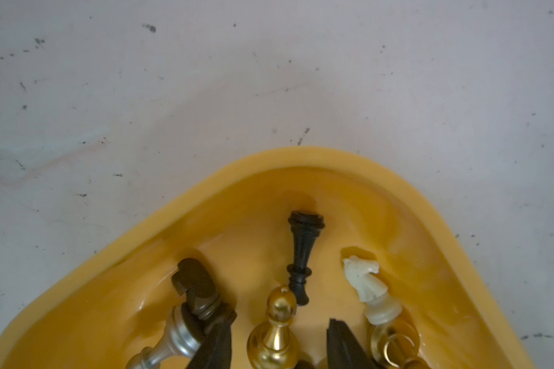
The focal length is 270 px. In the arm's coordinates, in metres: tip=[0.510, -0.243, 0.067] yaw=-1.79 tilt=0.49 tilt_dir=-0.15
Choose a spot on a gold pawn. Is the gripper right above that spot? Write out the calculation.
Gold pawn: at (273, 339)
Where the gripper would land: (282, 302)
Offset right in the picture ~ -0.005 m
Offset up in the picture ~ -0.016 m
Picture right, in the arm's axes = (cos(yaw), sin(yaw)) = (cos(-1.79), sin(-1.79)) = (-0.217, -0.976)
Picture up, in the arm's axes = (-sin(yaw), cos(yaw)) = (0.976, -0.217)
Move = offset right * picture right + offset up * picture up = -0.005 * (-0.217, -0.976) + (-0.016) * (0.976, -0.217) = (-0.015, 0.008) m
New position = tip + move = (0.510, -0.243) + (-0.015, 0.008) = (0.495, -0.235) m
Length of the move = sqrt((-0.015)**2 + 0.008**2) = 0.017 m
Lined up (within 0.02 m)? 0.017 < 0.02, so yes
